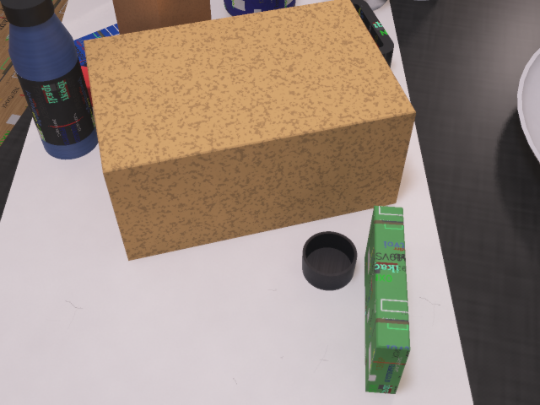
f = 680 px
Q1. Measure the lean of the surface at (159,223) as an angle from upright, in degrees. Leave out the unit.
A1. 0

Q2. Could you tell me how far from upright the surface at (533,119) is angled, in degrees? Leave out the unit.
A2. 59

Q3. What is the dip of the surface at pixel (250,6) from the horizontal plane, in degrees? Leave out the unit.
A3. 90

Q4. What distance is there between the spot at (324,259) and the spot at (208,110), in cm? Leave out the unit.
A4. 12

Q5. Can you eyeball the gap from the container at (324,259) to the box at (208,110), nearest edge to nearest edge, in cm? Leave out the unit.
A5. 2

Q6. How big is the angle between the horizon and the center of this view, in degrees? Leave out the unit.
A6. 51

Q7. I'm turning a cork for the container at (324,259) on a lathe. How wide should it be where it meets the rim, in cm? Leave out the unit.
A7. 3

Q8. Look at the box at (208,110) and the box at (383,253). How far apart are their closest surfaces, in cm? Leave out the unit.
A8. 4

